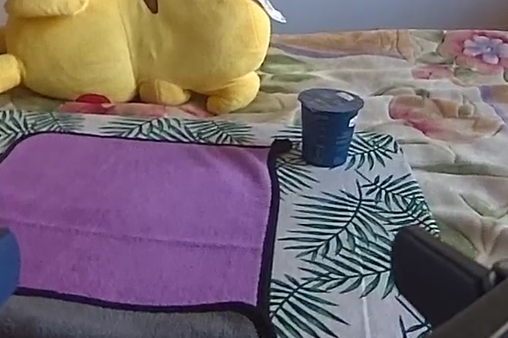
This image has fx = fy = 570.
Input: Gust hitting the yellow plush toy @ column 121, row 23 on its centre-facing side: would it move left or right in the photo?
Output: left
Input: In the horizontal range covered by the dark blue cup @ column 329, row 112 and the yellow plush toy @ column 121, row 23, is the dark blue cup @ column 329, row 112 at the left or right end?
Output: right
